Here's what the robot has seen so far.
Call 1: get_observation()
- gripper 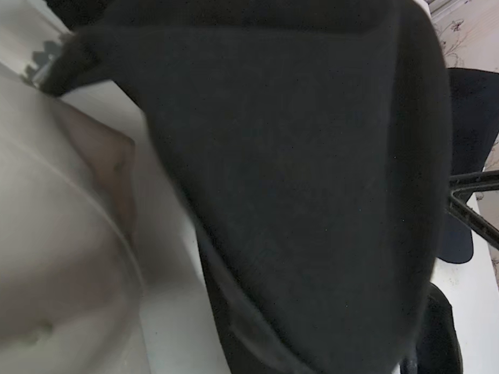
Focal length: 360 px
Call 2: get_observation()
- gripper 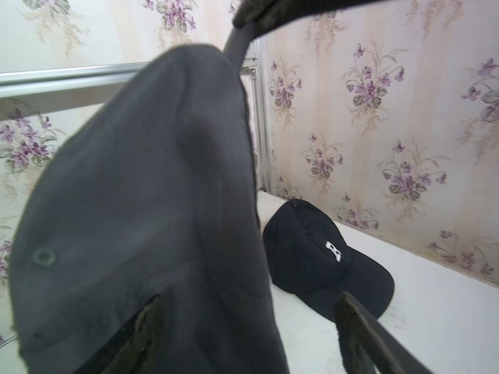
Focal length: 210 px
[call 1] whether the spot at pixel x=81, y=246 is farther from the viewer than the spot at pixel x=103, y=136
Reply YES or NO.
NO

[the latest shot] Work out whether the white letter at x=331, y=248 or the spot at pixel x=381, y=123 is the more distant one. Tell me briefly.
Looks like the spot at pixel x=381, y=123.

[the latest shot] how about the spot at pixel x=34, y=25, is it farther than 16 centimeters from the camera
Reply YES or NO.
YES

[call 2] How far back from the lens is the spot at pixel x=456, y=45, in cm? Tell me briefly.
Approximately 34.7 centimeters.

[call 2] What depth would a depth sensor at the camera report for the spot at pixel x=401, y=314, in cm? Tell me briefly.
I'd say 33.9 centimeters.

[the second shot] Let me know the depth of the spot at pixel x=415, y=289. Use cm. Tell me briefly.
Somewhere near 36.9 centimeters.

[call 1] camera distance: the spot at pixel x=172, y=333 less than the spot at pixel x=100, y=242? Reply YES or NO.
NO

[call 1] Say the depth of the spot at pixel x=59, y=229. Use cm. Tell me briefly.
Around 10.6 centimeters.

